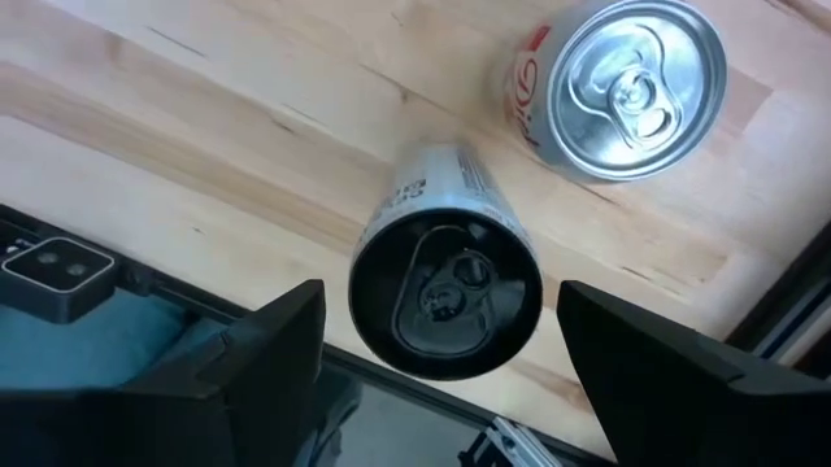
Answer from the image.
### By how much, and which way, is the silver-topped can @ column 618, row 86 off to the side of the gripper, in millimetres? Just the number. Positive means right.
52

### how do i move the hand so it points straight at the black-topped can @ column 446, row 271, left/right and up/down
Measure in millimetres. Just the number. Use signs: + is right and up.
(-2, 7)

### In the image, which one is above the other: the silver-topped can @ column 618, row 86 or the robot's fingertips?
the silver-topped can @ column 618, row 86

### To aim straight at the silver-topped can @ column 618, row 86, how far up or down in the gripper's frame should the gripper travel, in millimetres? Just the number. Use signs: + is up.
52

